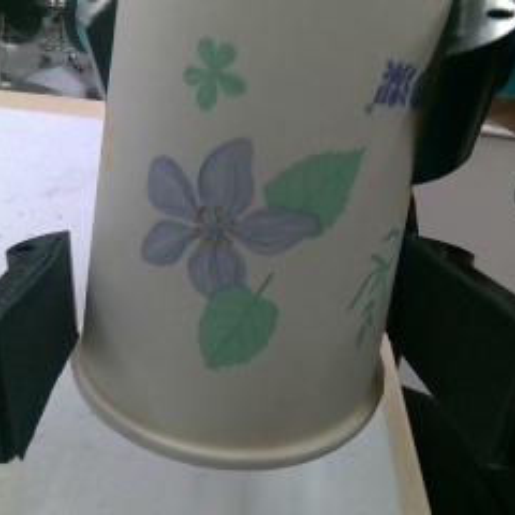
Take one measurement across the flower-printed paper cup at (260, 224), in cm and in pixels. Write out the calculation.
True size ≈ 4.9 cm
Edges: (98, 203), (398, 243)
Size in pixels = √((398 − 98)² + (243 − 203)²) = 303 px
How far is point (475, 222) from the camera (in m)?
1.443
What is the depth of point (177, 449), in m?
0.076
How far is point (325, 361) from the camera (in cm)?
7.4
